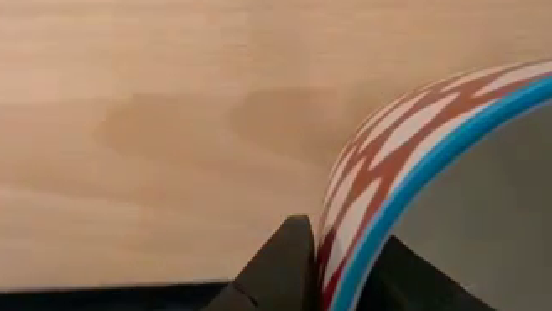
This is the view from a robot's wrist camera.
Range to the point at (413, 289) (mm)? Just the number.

73

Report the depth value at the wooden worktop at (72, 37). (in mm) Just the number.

188

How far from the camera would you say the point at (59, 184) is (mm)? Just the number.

199

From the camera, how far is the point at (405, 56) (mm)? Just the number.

190

